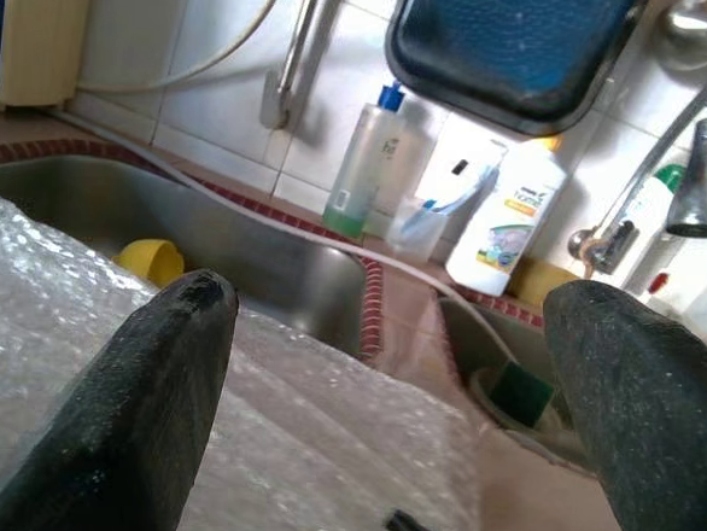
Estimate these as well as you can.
what is distance of the spot at pixel <617, 261> to the camera
[centimetres]
The camera is separated from the spot at pixel <617, 261> by 65.5 centimeters.
Camera-to-spot at pixel <624, 319> range in centimetres?
The spot at pixel <624, 319> appears at a camera distance of 8.0 centimeters.
Which one is deeper in the image, the spot at pixel <490, 209> or the spot at pixel <25, 343>?
Between the spot at pixel <25, 343> and the spot at pixel <490, 209>, the one lying at greater depth is the spot at pixel <490, 209>.
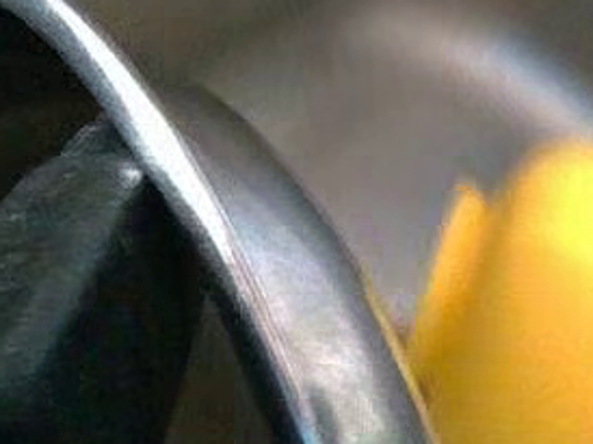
what is distance of the spot at pixel <104, 271> to the camera
[centimetres]
The camera is separated from the spot at pixel <104, 271> by 6.9 centimeters.
Camera-to-spot at pixel <403, 20> range in centimetres?
The spot at pixel <403, 20> appears at a camera distance of 32.7 centimeters.
Which one is deeper in the image, the spot at pixel <429, 89> or the spot at pixel <104, 351>?
Between the spot at pixel <104, 351> and the spot at pixel <429, 89>, the one lying at greater depth is the spot at pixel <429, 89>.
